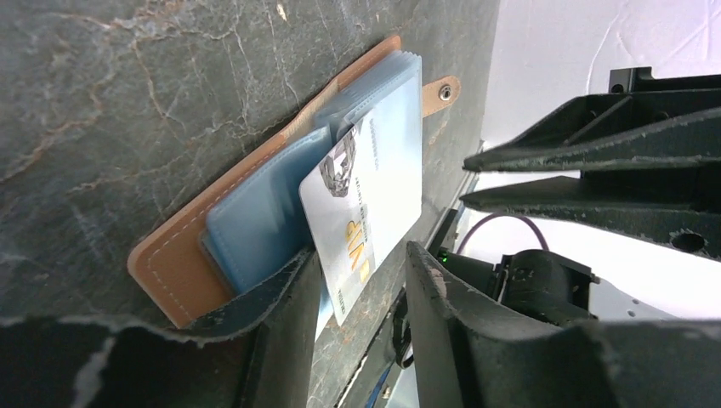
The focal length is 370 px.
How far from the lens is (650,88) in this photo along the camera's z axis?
0.558ft

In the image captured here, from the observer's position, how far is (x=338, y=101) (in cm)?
14.3

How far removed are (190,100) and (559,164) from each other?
13.0 cm

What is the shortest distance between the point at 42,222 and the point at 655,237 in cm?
18.6

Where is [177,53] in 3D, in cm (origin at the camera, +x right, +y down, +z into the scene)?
(-4.4, -3.5, 8.5)

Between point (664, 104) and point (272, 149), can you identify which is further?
point (664, 104)

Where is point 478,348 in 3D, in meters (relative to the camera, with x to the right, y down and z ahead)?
(0.016, 0.021, 0.054)

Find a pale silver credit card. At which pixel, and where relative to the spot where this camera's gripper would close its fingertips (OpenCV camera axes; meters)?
[367,205], offset (0.003, -0.019, 0.015)

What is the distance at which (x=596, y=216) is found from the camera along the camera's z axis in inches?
5.64

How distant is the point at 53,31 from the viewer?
63 millimetres

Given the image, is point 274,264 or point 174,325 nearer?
point 174,325

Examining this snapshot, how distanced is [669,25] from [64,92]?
1.991 ft

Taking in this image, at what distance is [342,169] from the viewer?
0.14 metres

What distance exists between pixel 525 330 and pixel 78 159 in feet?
0.29

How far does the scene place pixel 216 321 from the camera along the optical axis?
0.244 ft

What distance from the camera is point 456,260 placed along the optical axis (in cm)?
39.6

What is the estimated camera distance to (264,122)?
11.7cm

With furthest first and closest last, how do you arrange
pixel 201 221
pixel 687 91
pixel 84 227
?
pixel 687 91 → pixel 201 221 → pixel 84 227
